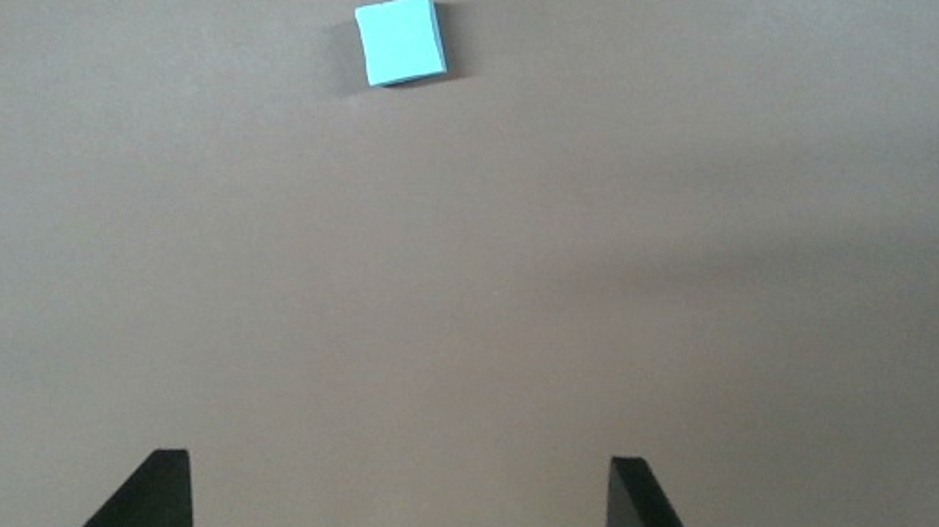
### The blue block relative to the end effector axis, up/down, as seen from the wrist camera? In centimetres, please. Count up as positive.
17.3

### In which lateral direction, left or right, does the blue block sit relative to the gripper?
left

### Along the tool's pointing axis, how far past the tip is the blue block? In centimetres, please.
39.3

